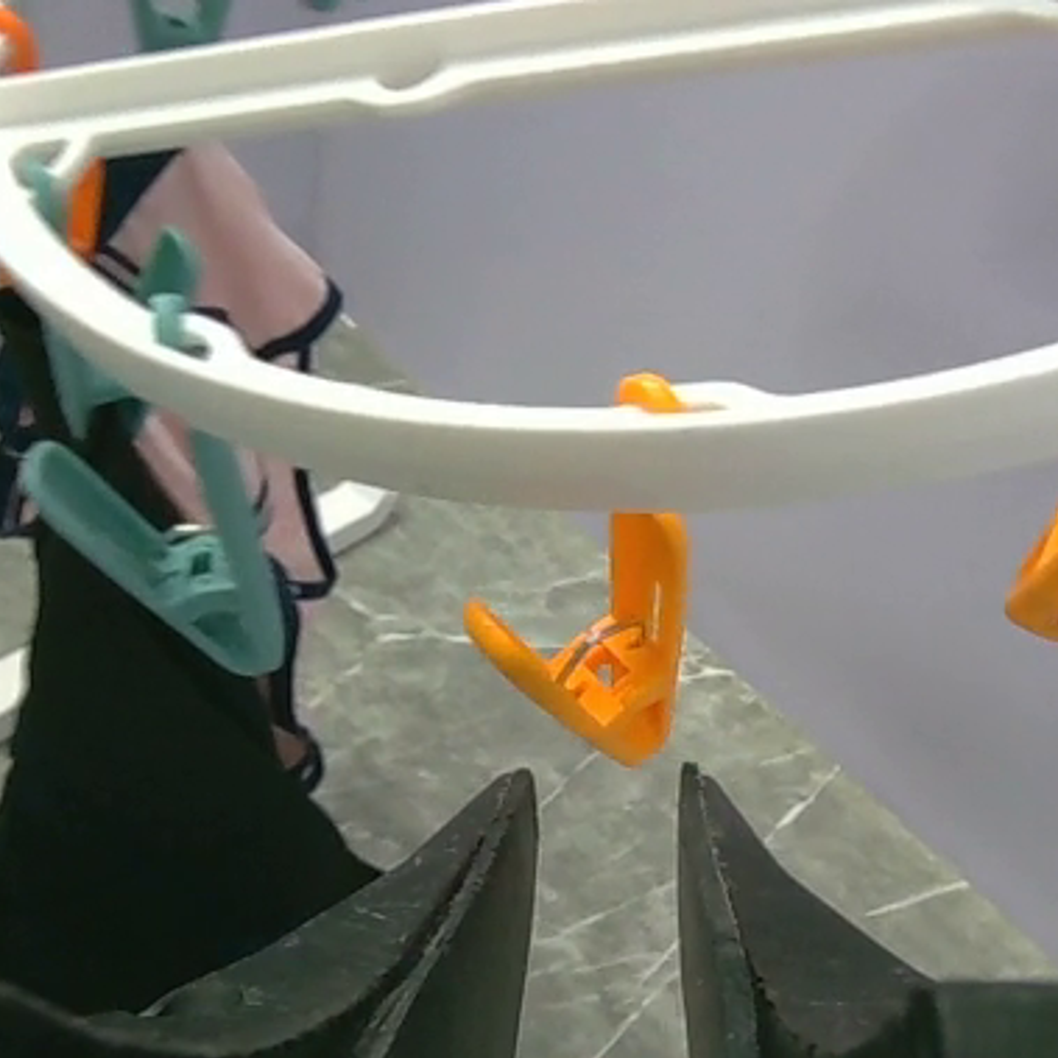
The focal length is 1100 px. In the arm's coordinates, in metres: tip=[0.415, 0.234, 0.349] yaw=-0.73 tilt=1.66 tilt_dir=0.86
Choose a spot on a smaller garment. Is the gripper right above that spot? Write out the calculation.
Smaller garment: pixel (157, 850)
Going straight down, the gripper lands: below the picture
Error right in the picture ≈ -0.105 m
Error up in the picture ≈ 0.092 m
Picture right, in the arm's axes = (cos(yaw), sin(yaw)) = (cos(-0.73), sin(-0.73)) = (0.745, -0.667)
Picture up, in the arm's axes = (-sin(yaw), cos(yaw)) = (0.667, 0.745)
Move = error right * picture right + error up * picture up = -0.105 * (0.745, -0.667) + 0.092 * (0.667, 0.745) = (-0.017, 0.139) m
New position = tip + move = (0.415, 0.234) + (-0.017, 0.139) = (0.398, 0.373) m
Length of the move = sqrt((-0.017)^2 + 0.139^2) = 0.140 m
Lined up (within 0.02 m)? 0.140 >= 0.02, so no
